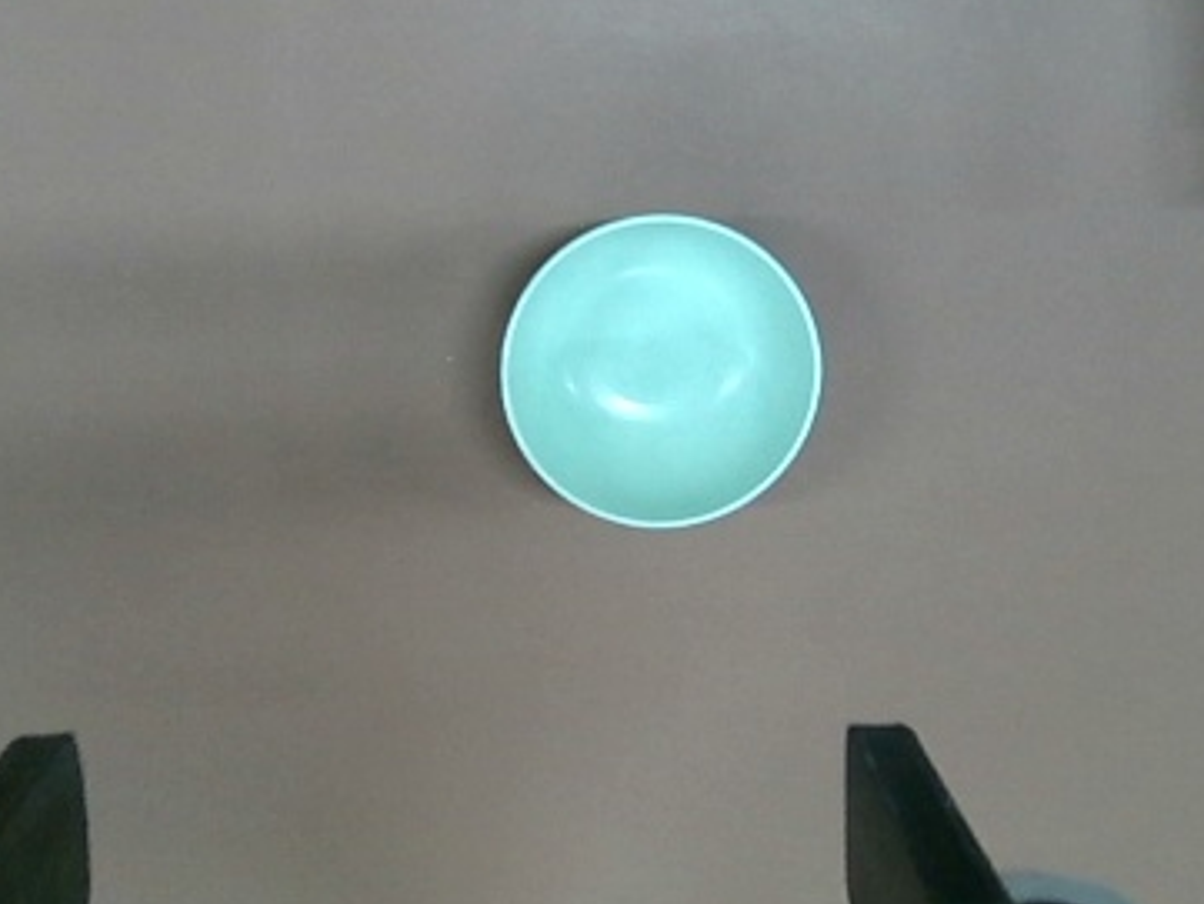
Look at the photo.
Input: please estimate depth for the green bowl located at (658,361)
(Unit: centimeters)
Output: 57.8
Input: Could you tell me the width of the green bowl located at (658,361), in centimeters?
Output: 13.6
